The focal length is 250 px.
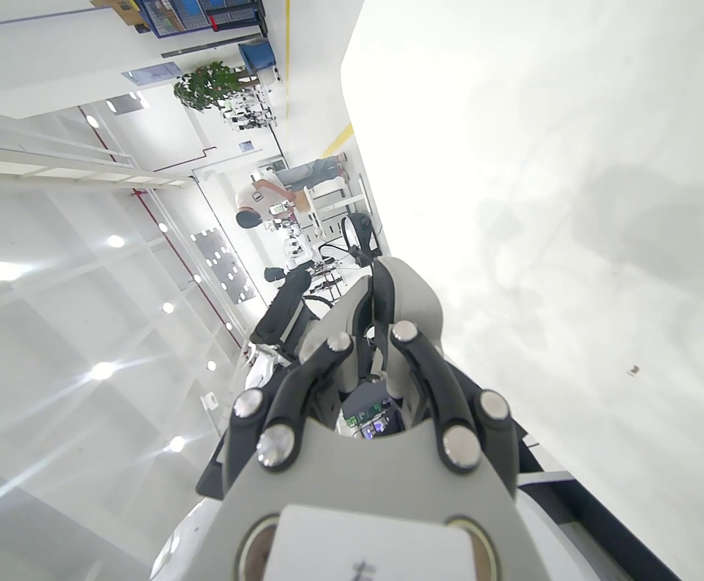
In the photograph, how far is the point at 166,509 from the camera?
11.478 ft

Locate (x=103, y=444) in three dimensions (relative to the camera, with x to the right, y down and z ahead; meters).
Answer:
(-3.587, 2.304, 3.243)

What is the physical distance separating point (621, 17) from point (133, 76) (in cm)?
583.8

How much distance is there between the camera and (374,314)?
116 mm

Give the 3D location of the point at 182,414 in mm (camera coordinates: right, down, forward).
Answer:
(-3327, 2480, 4273)

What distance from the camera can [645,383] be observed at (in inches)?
6.77

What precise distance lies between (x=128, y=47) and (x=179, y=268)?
151.62 inches

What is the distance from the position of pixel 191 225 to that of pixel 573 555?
7.184 meters

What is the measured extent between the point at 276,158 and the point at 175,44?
8.269ft

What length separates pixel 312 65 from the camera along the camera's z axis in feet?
8.817

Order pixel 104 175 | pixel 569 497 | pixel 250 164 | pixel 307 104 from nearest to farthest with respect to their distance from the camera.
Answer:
pixel 569 497 → pixel 307 104 → pixel 104 175 → pixel 250 164

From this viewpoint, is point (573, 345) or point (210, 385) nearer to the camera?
point (573, 345)

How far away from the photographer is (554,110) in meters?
0.161

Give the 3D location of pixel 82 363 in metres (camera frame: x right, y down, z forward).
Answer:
(-4.048, 1.278, 3.406)

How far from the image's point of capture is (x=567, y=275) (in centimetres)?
19.5

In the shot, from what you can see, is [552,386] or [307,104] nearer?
[552,386]

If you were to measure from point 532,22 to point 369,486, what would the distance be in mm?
248

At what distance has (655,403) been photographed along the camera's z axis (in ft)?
0.559

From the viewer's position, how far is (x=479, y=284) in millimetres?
309

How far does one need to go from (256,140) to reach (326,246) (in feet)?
13.918

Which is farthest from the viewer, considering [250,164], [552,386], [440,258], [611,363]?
[250,164]

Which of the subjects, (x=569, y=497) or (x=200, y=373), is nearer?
(x=569, y=497)

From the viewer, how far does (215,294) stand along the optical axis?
5.811m
